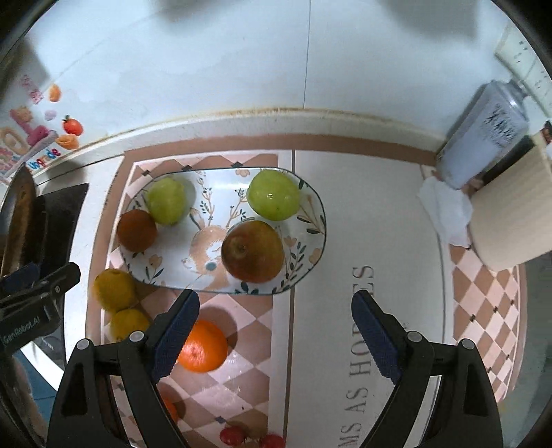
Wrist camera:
<question>Of point x=94, y=208 and the plate at x=319, y=238, which one is farther from the camera? Don't guess: give 'none' if it isn't shown.</question>
<answer>point x=94, y=208</answer>
<question>Depth difference? point x=232, y=127 vs. point x=166, y=210. Measure in centimetres.</question>
<answer>roughly 7.3 cm</answer>
